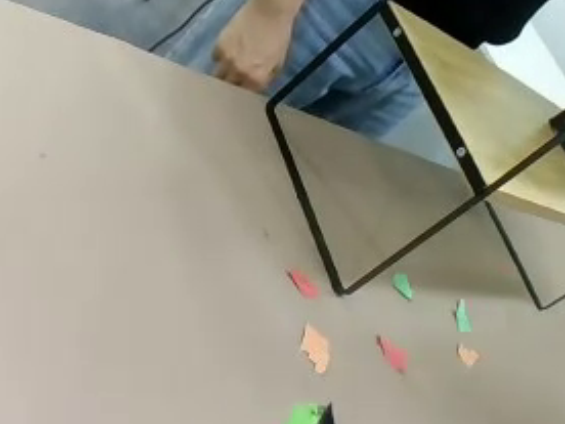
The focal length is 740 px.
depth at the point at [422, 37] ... 623 millimetres
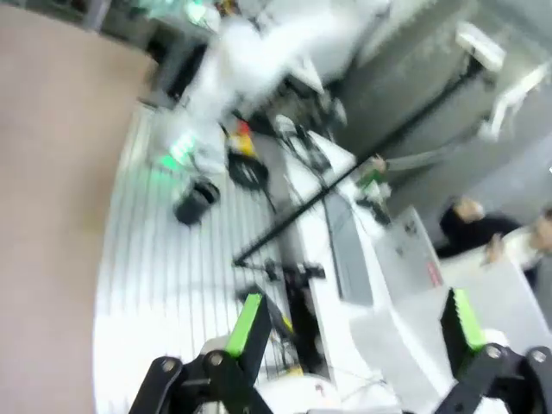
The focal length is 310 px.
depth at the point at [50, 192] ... 420 millimetres
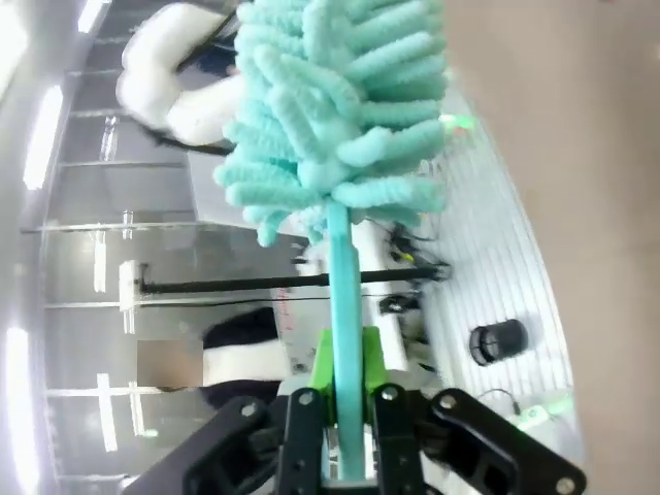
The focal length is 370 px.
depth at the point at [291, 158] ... 119 millimetres
